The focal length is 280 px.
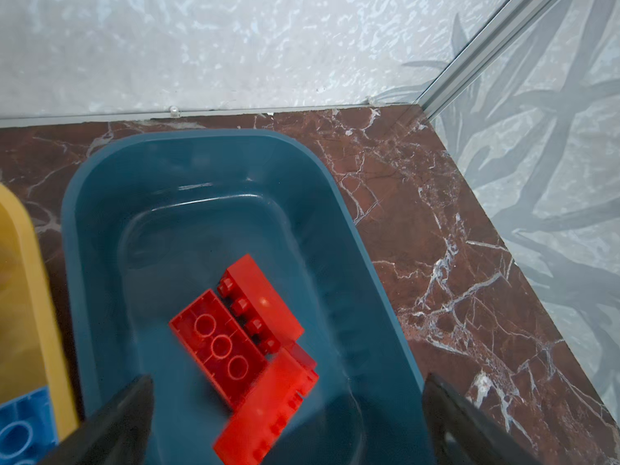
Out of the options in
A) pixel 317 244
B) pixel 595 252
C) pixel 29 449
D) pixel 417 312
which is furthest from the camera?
pixel 595 252

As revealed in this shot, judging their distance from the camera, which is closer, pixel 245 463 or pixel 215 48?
pixel 245 463

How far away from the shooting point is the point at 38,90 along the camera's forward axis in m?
0.194

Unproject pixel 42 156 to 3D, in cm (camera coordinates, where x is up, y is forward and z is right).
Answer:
(5.0, 18.2, -19.1)

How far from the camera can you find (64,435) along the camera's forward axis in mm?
96

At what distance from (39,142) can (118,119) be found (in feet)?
0.187

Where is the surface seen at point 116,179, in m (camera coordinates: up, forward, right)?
(0.029, 0.154, -0.114)

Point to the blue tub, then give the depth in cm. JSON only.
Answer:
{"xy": [98, 243], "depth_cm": 15.2}

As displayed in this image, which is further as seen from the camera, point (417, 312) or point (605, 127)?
point (605, 127)

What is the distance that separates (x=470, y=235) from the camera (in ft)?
1.249

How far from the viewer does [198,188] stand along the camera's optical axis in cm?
20.8

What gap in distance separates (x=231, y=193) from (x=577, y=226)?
1.473 feet

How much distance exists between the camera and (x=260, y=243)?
23.1 centimetres

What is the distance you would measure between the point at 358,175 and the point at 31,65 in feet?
0.968

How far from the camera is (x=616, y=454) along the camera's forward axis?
1.116 ft

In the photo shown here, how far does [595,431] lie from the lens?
33.9 cm

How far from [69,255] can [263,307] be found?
0.353 ft

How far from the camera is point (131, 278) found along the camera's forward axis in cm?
17.6
